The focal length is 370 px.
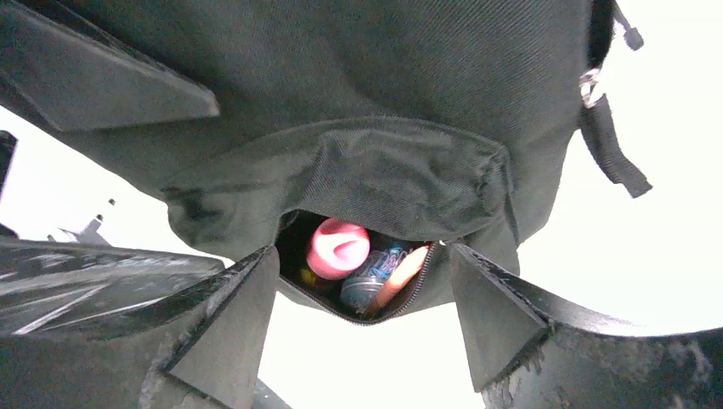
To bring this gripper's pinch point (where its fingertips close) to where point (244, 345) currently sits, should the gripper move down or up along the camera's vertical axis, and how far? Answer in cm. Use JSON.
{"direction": "down", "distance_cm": 2.2}

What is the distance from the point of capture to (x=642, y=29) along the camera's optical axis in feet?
1.23

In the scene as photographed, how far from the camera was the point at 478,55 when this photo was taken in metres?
0.13

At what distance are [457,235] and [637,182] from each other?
0.264 ft

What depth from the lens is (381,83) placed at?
16.3 cm

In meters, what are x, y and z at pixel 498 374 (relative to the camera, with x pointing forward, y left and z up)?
(0.095, -0.035, -0.043)

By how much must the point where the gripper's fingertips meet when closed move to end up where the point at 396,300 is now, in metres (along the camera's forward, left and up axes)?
(0.089, -0.021, -0.041)

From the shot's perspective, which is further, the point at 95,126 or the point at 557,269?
the point at 557,269

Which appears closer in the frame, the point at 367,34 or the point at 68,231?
the point at 367,34

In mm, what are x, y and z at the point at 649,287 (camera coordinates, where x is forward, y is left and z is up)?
(283, -221, -61)

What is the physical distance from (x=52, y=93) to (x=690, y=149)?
441mm

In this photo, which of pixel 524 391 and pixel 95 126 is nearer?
pixel 524 391

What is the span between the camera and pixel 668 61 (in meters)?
0.35

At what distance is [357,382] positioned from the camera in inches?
12.92

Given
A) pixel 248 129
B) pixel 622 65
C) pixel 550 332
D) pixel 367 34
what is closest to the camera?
pixel 550 332

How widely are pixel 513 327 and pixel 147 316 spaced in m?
0.08

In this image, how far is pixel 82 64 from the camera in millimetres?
146

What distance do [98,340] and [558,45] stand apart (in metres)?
0.14

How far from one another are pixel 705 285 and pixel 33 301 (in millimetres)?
383

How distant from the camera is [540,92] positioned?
0.440 feet

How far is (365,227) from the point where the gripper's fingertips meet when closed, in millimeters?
39

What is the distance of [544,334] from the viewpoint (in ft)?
0.23

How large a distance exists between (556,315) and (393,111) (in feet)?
0.42

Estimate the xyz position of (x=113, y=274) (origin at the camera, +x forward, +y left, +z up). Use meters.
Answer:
(0.108, 0.074, -0.020)

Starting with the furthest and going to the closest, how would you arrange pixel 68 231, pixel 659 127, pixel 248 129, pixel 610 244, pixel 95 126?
pixel 68 231 > pixel 659 127 > pixel 610 244 > pixel 248 129 > pixel 95 126

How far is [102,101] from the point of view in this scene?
16.1 centimetres

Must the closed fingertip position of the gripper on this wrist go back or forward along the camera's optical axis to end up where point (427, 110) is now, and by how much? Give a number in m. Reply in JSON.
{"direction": "forward", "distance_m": 0.020}
